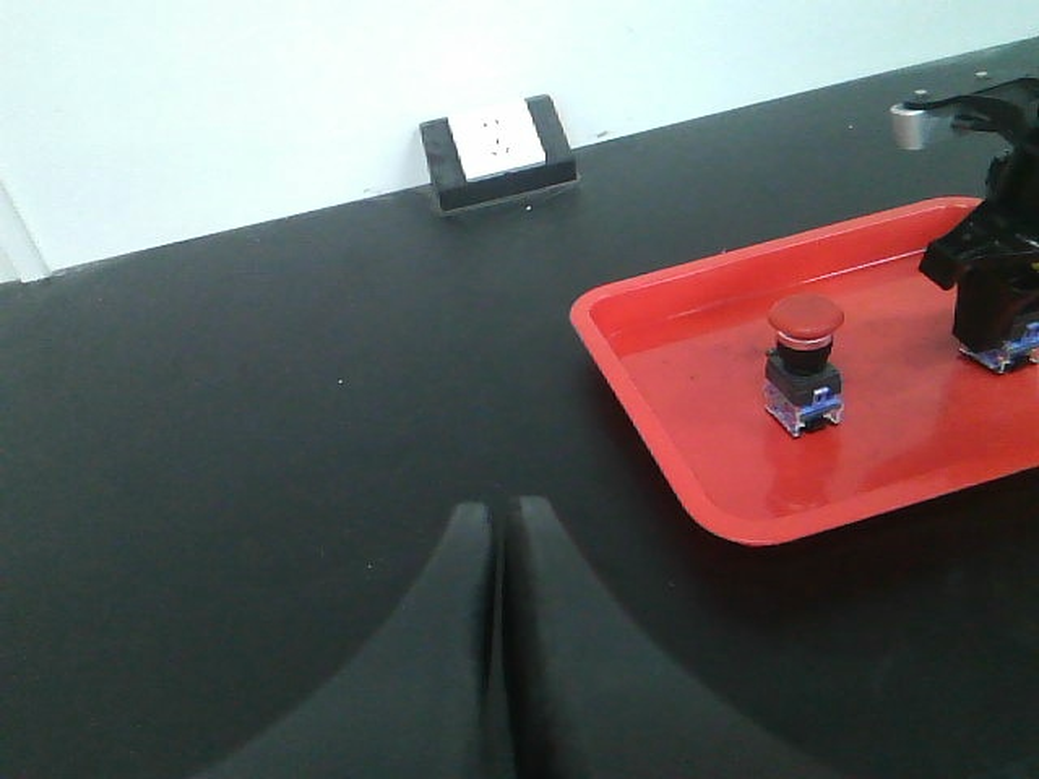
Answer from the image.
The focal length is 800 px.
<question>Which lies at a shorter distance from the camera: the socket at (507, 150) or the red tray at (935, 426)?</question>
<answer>The nearer one is the red tray.</answer>
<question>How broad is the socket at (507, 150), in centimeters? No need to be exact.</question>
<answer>My estimate is 15 centimeters.</answer>
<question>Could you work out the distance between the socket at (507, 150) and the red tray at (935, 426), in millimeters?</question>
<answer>approx 509 millimeters</answer>
